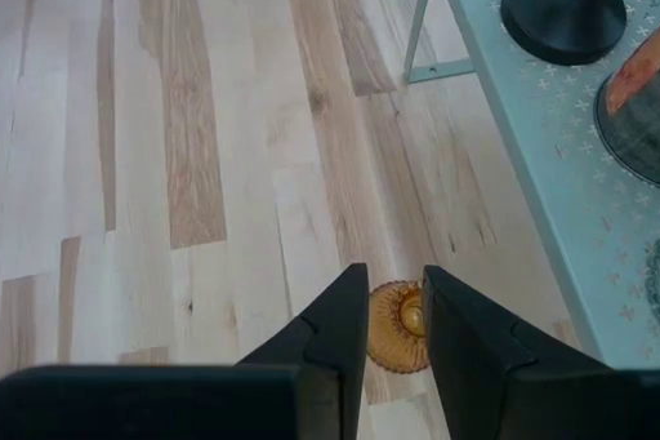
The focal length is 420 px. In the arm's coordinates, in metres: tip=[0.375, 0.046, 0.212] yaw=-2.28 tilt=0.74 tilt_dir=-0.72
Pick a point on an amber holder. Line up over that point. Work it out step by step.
Amber holder: at (398, 324)
Spot straight below the gripper: (365, 344)
Offset right in the image ≈ 0.017 m
Offset up in the image ≈ 0.005 m
Image right, in the arm's axes = (cos(yaw), sin(yaw)) = (cos(-2.28), sin(-2.28)) = (-0.651, -0.759)
Image up, in the arm's axes = (-sin(yaw), cos(yaw)) = (0.759, -0.651)
Move = offset right × image right + offset up × image up = 0.017 × (-0.651, -0.759) + 0.005 × (0.759, -0.651) = (-0.007, -0.016) m
Target = tip + move = (0.375, 0.046) + (-0.007, -0.016) = (0.368, 0.030) m
Length of the move = √((-0.007)² + (-0.016)²) = 0.017 m
Already lined up (within 0.02 m)? 0.017 < 0.02, so yes
